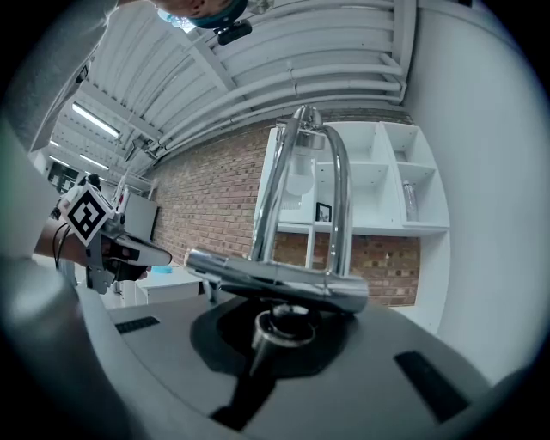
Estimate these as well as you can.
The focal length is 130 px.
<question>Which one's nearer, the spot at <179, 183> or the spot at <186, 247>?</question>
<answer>The spot at <186, 247> is closer.</answer>
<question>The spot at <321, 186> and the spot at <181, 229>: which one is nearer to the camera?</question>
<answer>the spot at <321, 186></answer>
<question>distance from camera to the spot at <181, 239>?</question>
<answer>That's 1.31 m.</answer>
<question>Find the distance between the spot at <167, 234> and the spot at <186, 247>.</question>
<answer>They're about 0.55 m apart.</answer>
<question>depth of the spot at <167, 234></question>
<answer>Estimated at 1.46 m.</answer>
